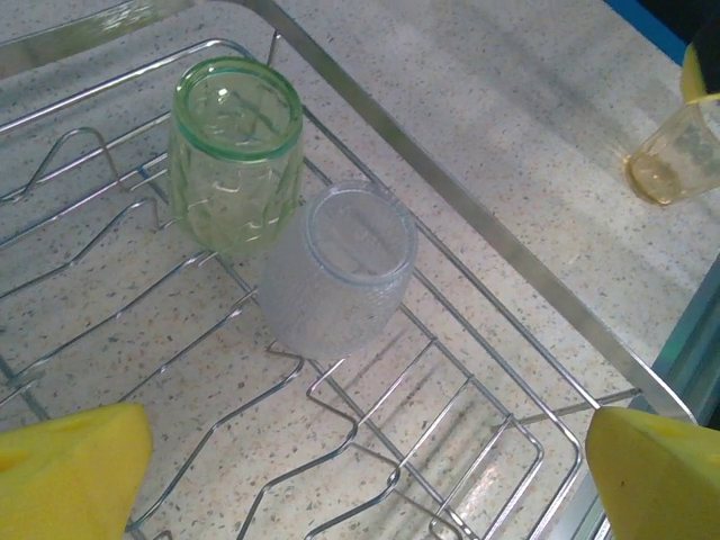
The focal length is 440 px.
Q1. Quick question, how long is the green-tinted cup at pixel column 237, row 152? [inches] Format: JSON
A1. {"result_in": 4.0}

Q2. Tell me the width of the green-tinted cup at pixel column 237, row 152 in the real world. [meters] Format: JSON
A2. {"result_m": 0.059}

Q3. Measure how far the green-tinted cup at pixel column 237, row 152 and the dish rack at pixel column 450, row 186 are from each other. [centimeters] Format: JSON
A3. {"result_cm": 9.3}

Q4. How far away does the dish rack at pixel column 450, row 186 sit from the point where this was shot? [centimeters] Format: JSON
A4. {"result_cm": 19.6}

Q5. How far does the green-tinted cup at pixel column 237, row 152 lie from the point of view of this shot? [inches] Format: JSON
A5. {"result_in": 7.1}

